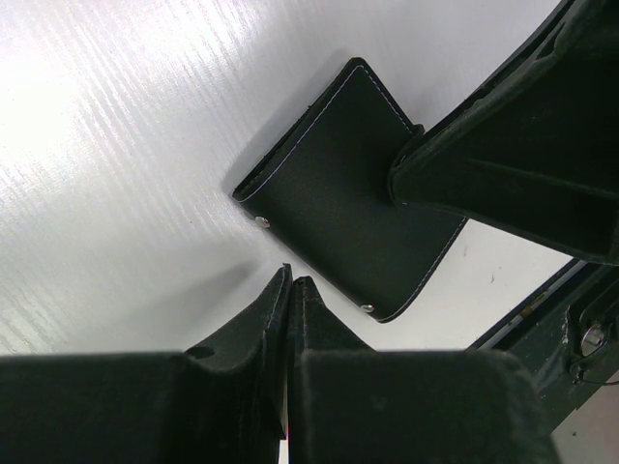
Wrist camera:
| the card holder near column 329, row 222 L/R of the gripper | Right |
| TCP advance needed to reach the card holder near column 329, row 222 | 29 mm |
